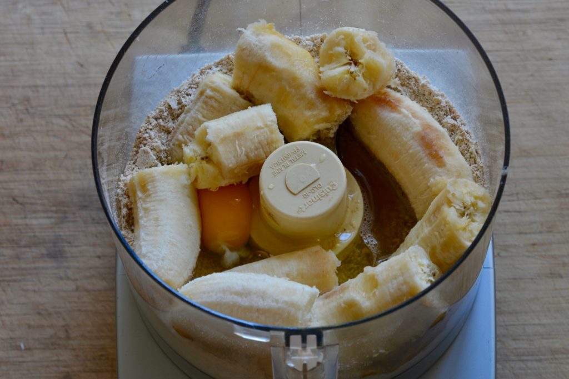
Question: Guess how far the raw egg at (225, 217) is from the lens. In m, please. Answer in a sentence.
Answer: The estimated depth of the raw egg at (225, 217) from the camera is 0.629 m.

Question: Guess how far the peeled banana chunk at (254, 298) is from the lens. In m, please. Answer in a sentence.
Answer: The estimated depth of the peeled banana chunk at (254, 298) from the camera is 0.574 m.

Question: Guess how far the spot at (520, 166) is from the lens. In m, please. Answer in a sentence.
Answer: The estimated depth of the spot at (520, 166) from the camera is 0.720 m.

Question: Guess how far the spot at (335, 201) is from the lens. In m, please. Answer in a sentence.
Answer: The estimated depth of the spot at (335, 201) from the camera is 0.607 m.

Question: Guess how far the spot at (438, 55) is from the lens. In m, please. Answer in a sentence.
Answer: The estimated depth of the spot at (438, 55) from the camera is 0.704 m.

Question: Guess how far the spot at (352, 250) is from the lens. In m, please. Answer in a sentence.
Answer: The estimated depth of the spot at (352, 250) from the camera is 0.643 m.

